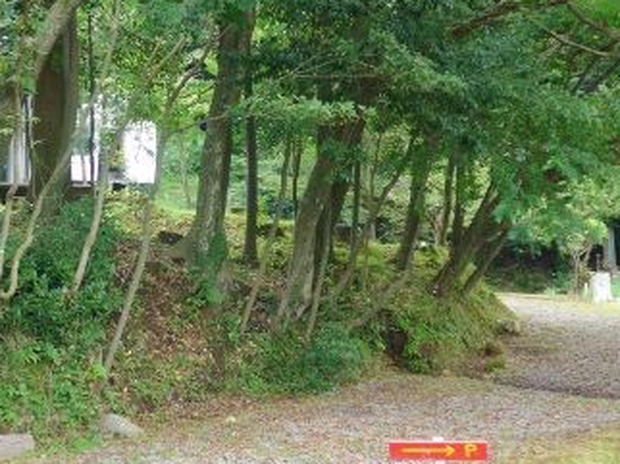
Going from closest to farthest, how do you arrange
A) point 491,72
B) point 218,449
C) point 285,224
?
point 218,449 → point 491,72 → point 285,224

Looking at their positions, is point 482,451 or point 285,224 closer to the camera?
point 482,451

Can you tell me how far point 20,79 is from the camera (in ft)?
24.4

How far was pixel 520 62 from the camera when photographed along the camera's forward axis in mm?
9251

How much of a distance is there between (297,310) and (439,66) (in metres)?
3.54

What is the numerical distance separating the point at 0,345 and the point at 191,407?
2112 millimetres

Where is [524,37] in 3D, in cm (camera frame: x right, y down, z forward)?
(219, -200, 954)

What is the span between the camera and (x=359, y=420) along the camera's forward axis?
29.4 ft

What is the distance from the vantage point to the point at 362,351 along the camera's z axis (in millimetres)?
11294

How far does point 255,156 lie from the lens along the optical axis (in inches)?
486

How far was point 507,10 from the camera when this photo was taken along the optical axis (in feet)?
31.4

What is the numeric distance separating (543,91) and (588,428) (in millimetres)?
3177

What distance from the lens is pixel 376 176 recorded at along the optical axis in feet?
41.6

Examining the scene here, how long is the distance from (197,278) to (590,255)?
21.3 metres

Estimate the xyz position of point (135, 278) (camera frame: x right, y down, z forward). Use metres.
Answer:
(-1.68, 0.45, 8.80)

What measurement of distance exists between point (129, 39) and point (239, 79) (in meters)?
1.42

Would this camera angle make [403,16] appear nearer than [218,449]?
No

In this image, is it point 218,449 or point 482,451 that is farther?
point 218,449

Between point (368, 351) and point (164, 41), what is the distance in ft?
16.8

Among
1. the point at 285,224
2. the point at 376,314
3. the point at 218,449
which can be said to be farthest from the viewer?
the point at 285,224

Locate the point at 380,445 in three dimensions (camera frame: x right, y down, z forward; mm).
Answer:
(579, 1789, 7963)

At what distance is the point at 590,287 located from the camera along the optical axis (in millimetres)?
25575

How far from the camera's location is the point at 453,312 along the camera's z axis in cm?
1370
